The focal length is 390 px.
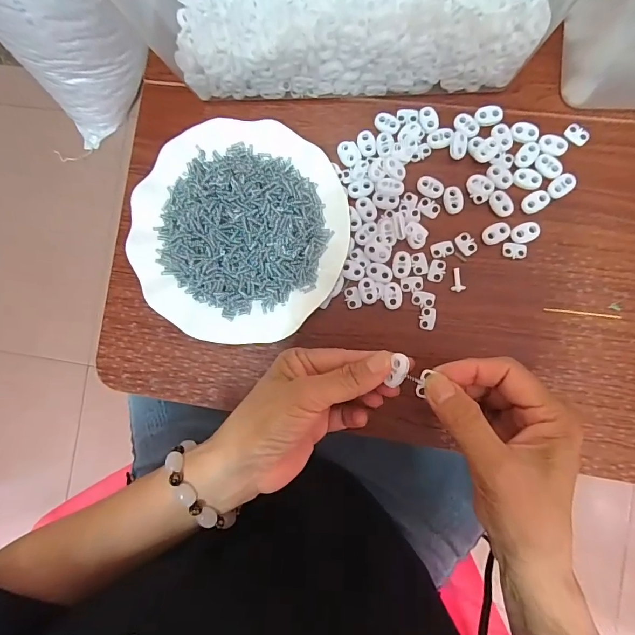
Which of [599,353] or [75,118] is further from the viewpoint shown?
[75,118]

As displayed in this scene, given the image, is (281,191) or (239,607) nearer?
(281,191)

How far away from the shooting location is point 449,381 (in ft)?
0.785

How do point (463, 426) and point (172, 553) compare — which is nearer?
point (463, 426)

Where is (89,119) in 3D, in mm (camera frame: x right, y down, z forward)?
(-523, -455, 906)

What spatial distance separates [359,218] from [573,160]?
180 millimetres

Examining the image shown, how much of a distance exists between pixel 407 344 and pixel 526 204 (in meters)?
0.152

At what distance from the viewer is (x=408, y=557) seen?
378mm

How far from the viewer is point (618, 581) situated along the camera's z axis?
80.2cm

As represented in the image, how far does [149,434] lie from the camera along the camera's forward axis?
1.579 feet

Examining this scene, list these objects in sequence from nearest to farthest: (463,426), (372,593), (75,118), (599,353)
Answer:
(463,426), (599,353), (372,593), (75,118)

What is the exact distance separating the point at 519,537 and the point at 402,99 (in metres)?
0.338

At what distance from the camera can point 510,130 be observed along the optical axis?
0.328m

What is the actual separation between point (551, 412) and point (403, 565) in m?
0.242

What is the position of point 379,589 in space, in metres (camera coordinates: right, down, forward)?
(0.057, 0.252, 0.364)

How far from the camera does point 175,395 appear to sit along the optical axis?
0.355 meters

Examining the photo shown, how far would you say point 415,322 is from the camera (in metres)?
0.333

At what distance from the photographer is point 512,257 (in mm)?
327

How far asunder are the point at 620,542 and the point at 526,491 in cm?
88.5

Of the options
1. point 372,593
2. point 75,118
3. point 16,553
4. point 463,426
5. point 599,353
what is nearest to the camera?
point 463,426

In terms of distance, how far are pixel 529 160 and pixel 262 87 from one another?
233 millimetres

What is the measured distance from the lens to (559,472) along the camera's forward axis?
21.4 cm

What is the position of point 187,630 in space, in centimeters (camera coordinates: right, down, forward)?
(-12.0, 28.9, 36.4)
